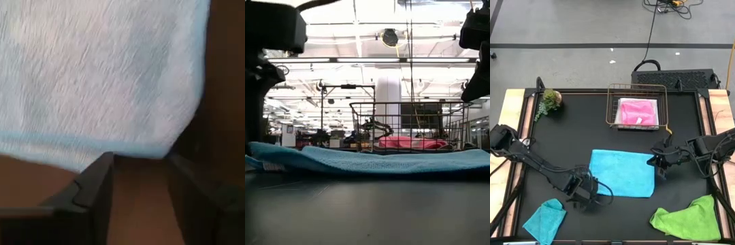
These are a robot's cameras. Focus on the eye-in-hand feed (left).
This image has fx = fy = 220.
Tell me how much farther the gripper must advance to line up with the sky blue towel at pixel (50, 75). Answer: 0.039 meters
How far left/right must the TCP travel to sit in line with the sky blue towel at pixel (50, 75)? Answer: 0.052 meters left
